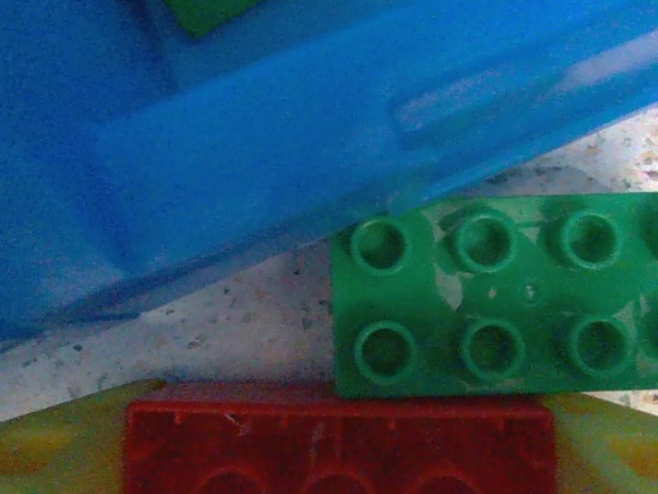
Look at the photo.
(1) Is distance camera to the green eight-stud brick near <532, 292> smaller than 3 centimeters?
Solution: No
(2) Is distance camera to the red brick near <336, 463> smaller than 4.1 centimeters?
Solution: No
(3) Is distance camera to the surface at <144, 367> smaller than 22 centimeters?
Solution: Yes
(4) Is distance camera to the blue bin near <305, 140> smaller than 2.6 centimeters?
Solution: No
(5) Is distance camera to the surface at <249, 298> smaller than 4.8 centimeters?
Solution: No
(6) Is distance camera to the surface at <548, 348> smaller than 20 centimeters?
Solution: Yes
